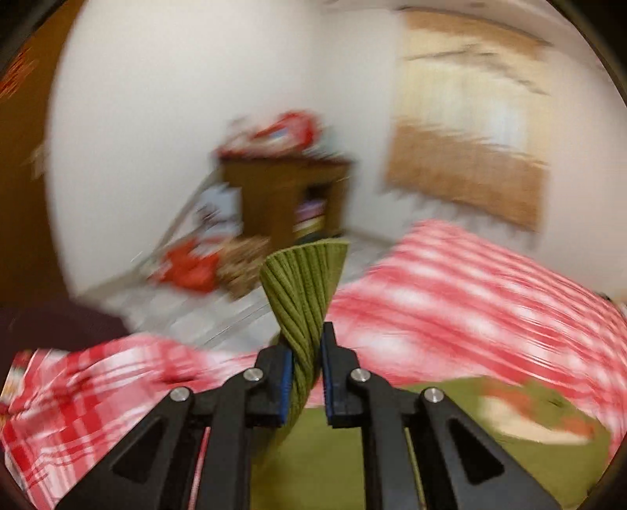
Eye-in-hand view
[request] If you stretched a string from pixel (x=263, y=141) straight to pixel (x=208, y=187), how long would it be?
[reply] 0.50 m
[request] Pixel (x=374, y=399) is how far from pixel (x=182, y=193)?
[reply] 1.64 m
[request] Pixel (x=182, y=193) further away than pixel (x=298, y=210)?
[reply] No
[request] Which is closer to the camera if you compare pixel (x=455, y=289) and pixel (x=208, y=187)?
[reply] Pixel (x=455, y=289)
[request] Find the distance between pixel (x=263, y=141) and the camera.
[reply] 1.48 m
